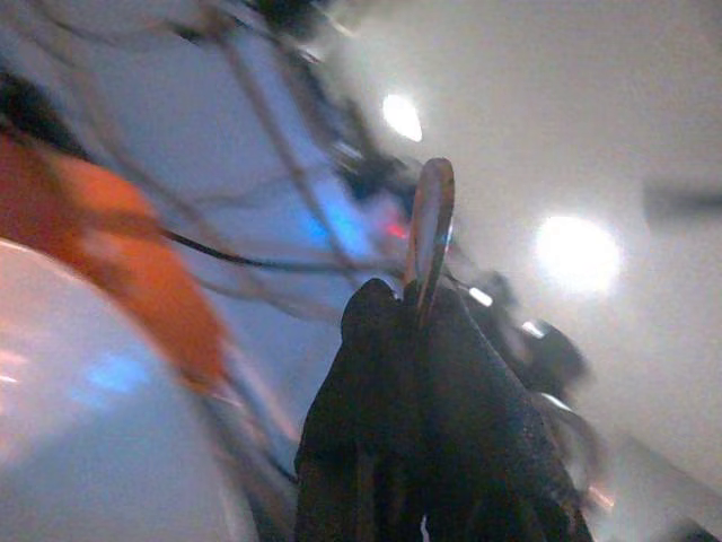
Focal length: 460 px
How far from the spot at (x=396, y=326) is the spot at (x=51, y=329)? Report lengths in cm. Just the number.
14.8

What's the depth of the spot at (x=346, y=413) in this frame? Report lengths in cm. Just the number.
6.3

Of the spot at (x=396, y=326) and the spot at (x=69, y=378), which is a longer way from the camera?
spot at (x=69, y=378)

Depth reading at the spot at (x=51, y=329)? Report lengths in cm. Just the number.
16.6

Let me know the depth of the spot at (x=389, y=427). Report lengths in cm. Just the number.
6.1

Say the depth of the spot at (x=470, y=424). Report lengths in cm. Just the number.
6.2

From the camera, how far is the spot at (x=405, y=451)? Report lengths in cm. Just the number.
6.0

